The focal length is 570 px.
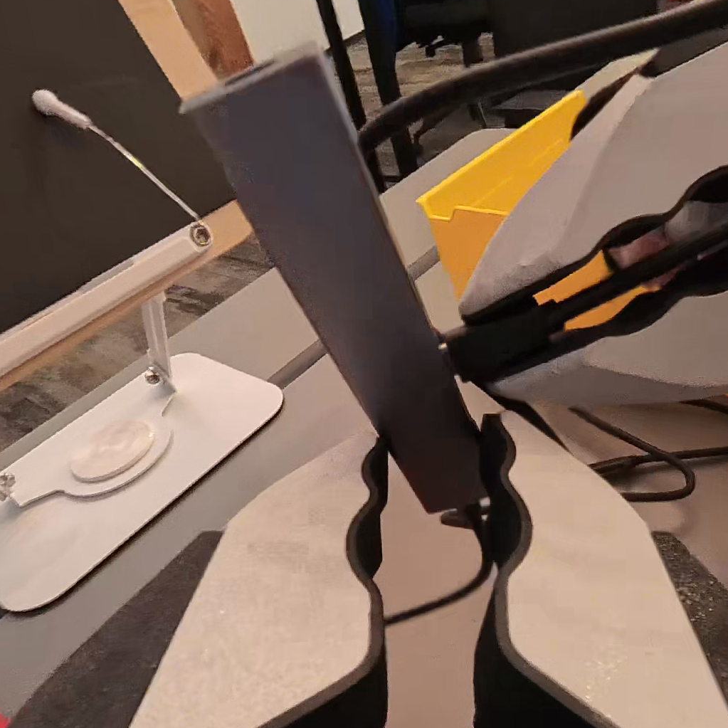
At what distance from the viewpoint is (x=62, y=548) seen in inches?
15.25

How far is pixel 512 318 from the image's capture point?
0.392ft

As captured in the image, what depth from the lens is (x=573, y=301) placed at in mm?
119

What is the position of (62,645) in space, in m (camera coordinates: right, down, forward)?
(-0.168, 0.161, 0.326)

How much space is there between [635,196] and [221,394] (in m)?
0.409

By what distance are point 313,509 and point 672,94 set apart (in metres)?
0.104

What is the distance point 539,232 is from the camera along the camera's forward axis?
0.377 feet

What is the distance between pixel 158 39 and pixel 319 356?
0.223 metres

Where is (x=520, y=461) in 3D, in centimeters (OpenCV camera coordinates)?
(3.1, 1.9, 10.6)

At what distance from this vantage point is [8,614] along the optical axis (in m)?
0.359

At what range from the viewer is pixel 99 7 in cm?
36.5

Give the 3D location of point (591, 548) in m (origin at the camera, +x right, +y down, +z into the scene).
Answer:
(0.036, 0.029, 0.083)

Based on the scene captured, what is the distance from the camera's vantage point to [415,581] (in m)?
0.288

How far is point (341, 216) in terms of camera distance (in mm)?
107

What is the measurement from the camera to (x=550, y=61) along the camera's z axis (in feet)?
0.376
